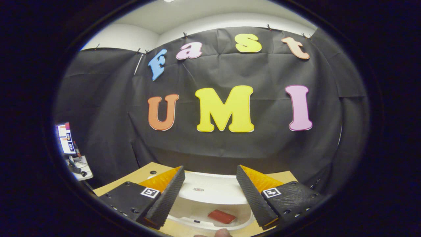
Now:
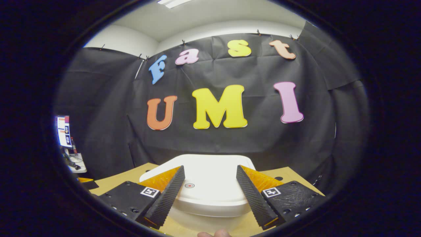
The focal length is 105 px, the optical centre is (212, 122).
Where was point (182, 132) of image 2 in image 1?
[185, 134]
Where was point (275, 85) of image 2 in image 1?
[286, 88]
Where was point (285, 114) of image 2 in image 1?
[294, 121]
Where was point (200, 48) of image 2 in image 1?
[203, 41]
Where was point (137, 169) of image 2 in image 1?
[141, 170]
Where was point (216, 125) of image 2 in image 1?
[221, 129]
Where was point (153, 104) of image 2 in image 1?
[153, 102]
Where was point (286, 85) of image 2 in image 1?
[299, 89]
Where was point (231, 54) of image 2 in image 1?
[238, 49]
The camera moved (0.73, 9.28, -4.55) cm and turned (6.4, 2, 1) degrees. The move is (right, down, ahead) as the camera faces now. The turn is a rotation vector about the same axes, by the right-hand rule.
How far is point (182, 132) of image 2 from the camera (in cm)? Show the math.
Match in image 1: (185, 134)
Lens distortion: small
Without the rotation = (185, 134) rotated by (-6.4, -2, -1) degrees = (181, 147)
Parallax in y = 147 − 132 = 15 px
Pixels from centre = 147 − 122 = 25 px
Depth = (focal length × move down − pixels from centre × move ahead) / parallax = (105 × 9.28 − 25 × (-4.55)) / 15 = (974.4 − (-113.75)) / 15 = 1088.15 / 15 = 72.5 cm
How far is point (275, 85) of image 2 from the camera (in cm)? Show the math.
Match in image 1: (286, 88)
Lens distortion: too large to triangulate
Depth by eye ≈ 55.4 cm
